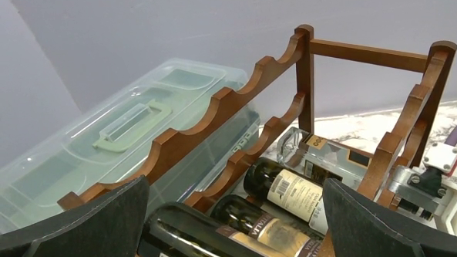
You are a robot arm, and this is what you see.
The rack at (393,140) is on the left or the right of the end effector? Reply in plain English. Right, I think.
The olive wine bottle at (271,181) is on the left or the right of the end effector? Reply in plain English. Right, I think.
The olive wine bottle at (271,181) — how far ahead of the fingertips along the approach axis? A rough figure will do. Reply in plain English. Around 193 millimeters forward.
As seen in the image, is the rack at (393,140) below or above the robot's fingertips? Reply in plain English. The rack at (393,140) appears above the robot's fingertips in the image.
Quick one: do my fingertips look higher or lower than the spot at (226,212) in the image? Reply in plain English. In the image, the fingertips appear higher than the spot at (226,212).
